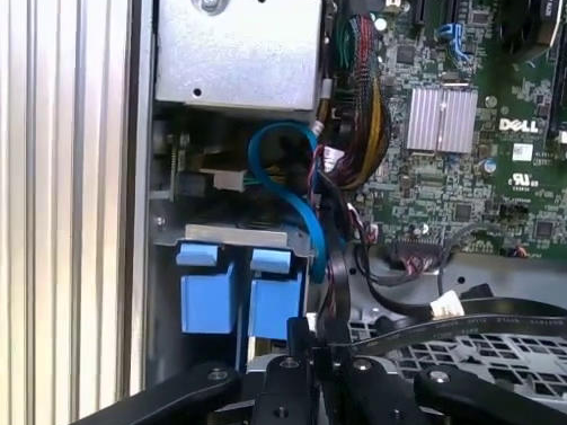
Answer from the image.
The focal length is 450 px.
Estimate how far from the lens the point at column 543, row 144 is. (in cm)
Approx. 30.5 cm.
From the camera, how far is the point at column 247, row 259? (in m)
Approx. 0.205 m.
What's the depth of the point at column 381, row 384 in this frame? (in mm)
Approx. 106 mm.
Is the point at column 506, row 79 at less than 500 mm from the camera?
Yes.
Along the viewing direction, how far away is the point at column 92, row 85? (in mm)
Approx. 342 mm.
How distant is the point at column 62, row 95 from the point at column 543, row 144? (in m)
Approx. 0.358 m.
